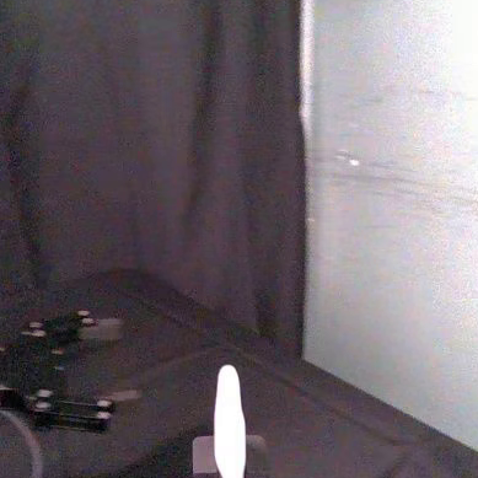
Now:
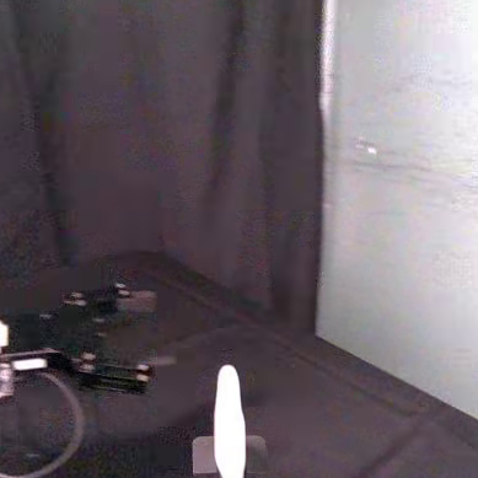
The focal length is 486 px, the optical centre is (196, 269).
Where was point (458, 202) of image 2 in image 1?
[445, 214]
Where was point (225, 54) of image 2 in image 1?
[202, 66]
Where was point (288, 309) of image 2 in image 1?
[274, 325]
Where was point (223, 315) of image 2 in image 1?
[202, 337]
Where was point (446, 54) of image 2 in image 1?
[428, 63]
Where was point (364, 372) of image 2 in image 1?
[350, 398]
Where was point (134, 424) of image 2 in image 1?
[104, 460]
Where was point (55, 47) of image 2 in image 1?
[24, 60]
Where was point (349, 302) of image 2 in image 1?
[337, 318]
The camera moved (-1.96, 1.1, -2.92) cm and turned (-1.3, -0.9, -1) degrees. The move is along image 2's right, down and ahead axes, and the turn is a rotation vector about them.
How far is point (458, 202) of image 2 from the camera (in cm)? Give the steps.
In image 1: (445, 214)
Lens distortion: small
With the camera's turn undone = (445, 214) rotated by (1.3, 0.9, 1) degrees = (456, 207)
Disparity in y = 207 − 202 = 5 px, too small to triangulate
Estimated depth ≈ 69.5 cm
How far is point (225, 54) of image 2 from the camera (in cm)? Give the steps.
In image 1: (202, 66)
Lens distortion: small
With the camera's turn undone = (202, 66) rotated by (1.3, 0.9, 1) degrees = (213, 53)
Disparity in x = 213 − 225 = -12 px
Pixels from centre = 213 − 196 = 17 px
Depth = (focal length × move right − pixels from centre × move ahead) / disparity = (486 × (-1.96) − 17 × (-2.92)) / (-12) = (-952.56 − (-49.64)) / (-12) = -902.92 / (-12) = 75.2 cm
